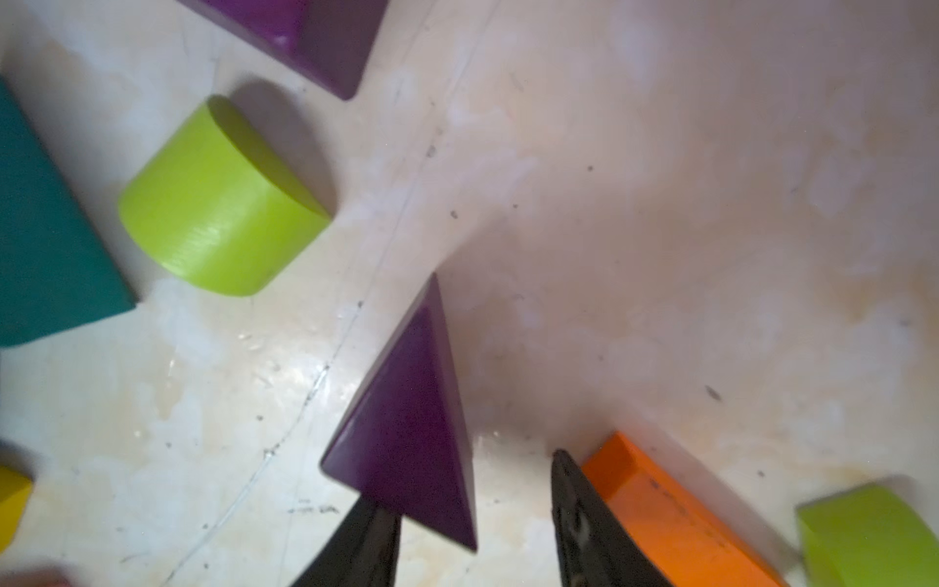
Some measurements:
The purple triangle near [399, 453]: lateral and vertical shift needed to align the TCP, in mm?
15 mm left / 31 mm up.
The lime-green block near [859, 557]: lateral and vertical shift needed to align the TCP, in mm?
117 mm right / 24 mm down.
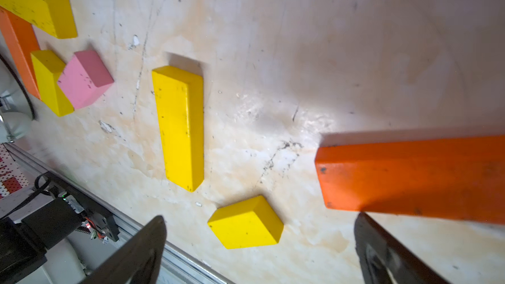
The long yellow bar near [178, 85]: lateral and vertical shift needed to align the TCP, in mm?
46 mm left / 55 mm up.
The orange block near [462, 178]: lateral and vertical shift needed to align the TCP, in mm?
80 mm right / 36 mm up.
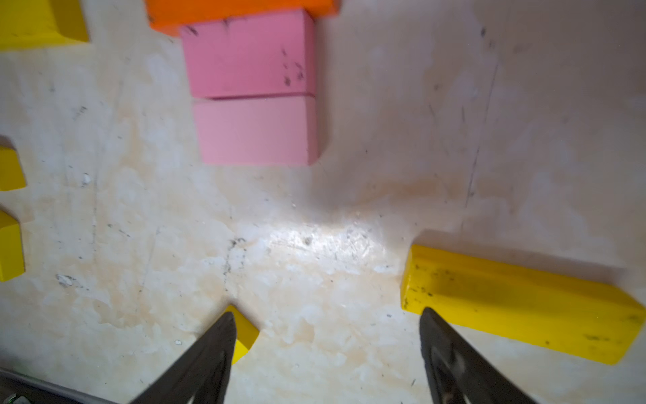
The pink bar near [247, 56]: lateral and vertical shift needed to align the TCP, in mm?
35 mm left / 96 mm up.
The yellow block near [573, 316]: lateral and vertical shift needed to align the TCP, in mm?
109 mm right / 0 mm up.
